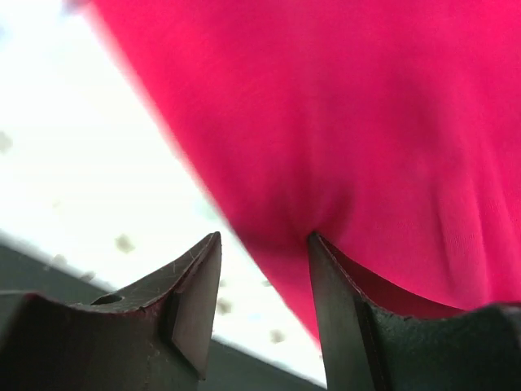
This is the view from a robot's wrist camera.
What is the depth gap between the gripper fingertips and the fabric at 355,121, along the approach direction only (cm)? Answer: Approximately 1.9 centimeters
what sideways move puts the gripper in line with the fabric at 355,121 (cm)? Answer: Right 3.5 centimeters
